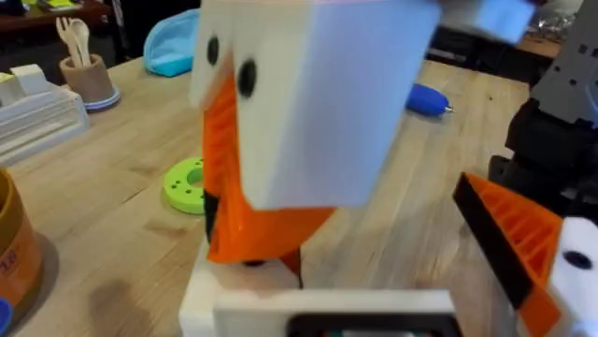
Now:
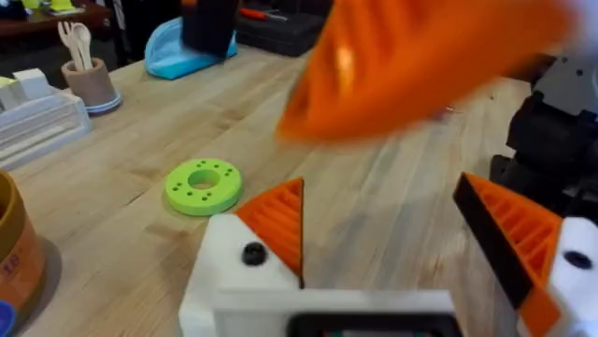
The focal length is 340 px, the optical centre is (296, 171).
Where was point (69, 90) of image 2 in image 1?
[67, 86]
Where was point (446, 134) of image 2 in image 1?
[445, 134]
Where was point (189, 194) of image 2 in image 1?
[187, 192]
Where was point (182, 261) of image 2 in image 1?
[180, 259]
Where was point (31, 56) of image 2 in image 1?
[28, 52]
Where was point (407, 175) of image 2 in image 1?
[406, 175]
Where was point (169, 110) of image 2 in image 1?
[168, 108]
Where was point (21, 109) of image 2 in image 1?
[19, 104]
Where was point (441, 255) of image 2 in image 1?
[440, 255]
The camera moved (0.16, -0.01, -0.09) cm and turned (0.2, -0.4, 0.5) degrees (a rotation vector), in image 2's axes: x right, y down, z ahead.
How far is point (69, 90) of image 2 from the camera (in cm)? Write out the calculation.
Same point in image 1: (67, 86)
Lens distortion: small
With the camera's turn undone = (67, 86) rotated by (-0.2, 0.4, -0.5) degrees = (70, 90)
Shift in x = 70 − 69 = 1 px, too small to triangulate
Estimated depth ≈ 52.6 cm
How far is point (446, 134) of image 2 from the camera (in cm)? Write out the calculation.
Same point in image 1: (445, 134)
Lens distortion: small
With the camera's turn undone = (445, 134) rotated by (-0.2, 0.4, -0.5) degrees = (447, 134)
Shift in x = 447 − 446 = 1 px, too small to triangulate
Estimated depth ≈ 57.1 cm
